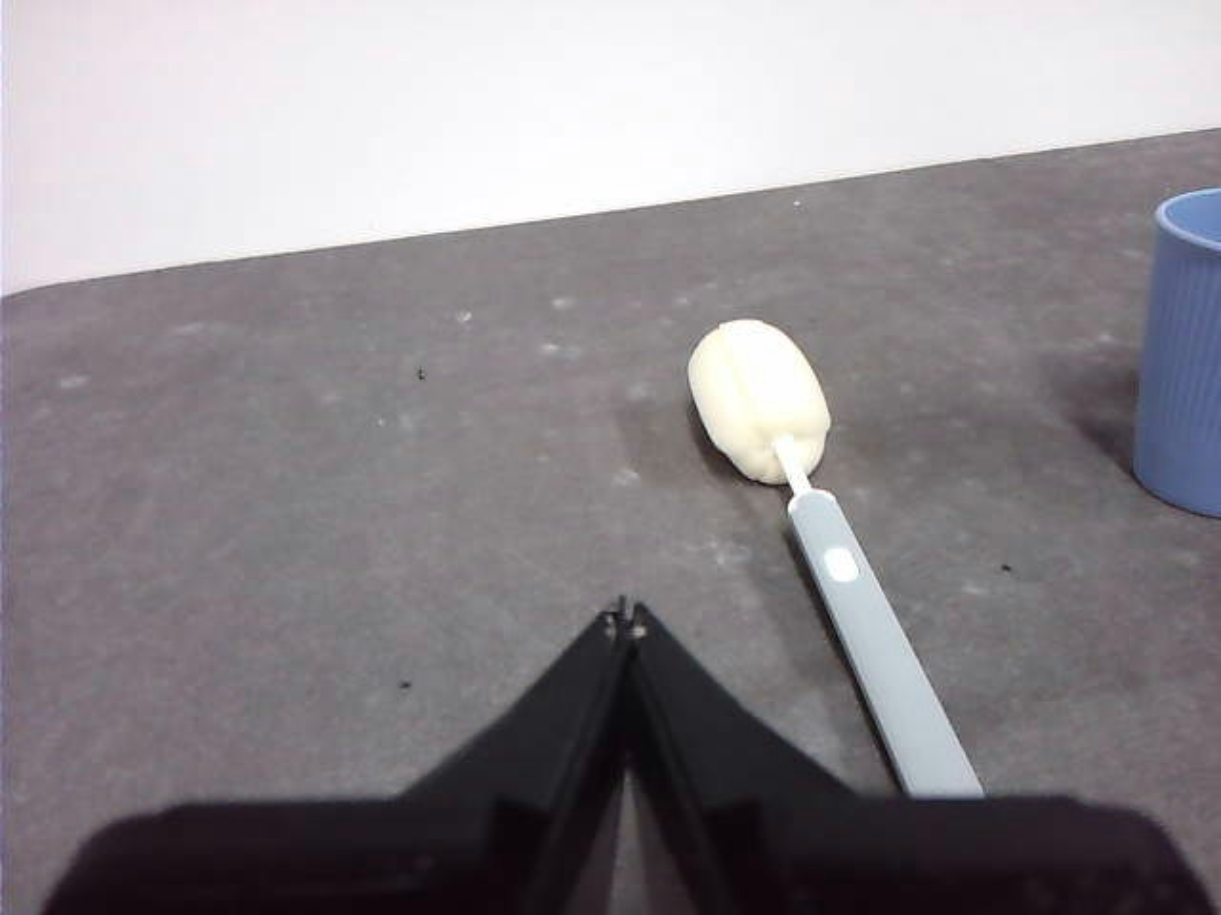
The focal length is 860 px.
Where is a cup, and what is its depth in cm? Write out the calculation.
Location: (1176, 456)
Edge pixels: (1177, 197), (1177, 504)
Span in pixels = 504 - 197 = 307 px
Actual span: about 11.7 cm
Distance = focal length * actual span / span in pixels = 860 * 11.7 / 307 = 32.8 cm
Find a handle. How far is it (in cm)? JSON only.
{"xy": [930, 761], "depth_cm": 23.6}
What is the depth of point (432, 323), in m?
0.561
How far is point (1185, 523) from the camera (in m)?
0.335
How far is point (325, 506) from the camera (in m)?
0.387
